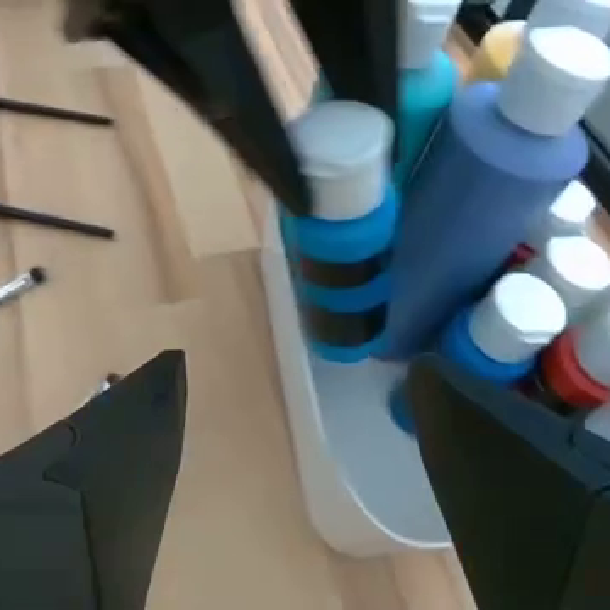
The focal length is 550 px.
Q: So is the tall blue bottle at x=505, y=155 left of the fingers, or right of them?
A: That's right.
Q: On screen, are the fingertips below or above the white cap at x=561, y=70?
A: In the 2D image, the fingertips are below the white cap at x=561, y=70.
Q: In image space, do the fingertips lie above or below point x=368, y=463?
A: In the picture, the fingertips are above point x=368, y=463.
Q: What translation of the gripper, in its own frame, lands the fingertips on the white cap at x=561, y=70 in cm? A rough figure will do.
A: Go 8 centimeters right, 6 centimeters up and 8 centimeters forward.
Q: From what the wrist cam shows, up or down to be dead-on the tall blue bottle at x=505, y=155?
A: Up, in its own frame.
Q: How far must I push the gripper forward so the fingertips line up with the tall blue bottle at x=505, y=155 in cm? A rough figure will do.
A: 9 centimeters from the fingertips.
